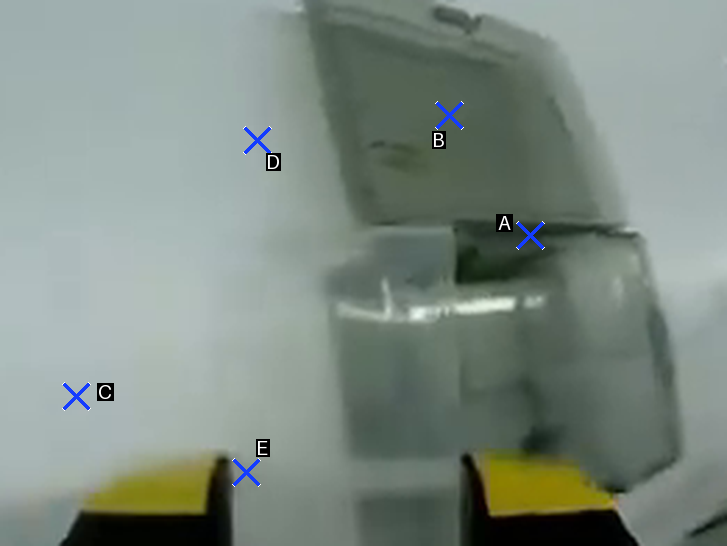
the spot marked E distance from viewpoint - 18.9 cm
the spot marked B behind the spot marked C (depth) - 9.5 cm
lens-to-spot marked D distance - 22.3 cm
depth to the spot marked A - 23.6 cm
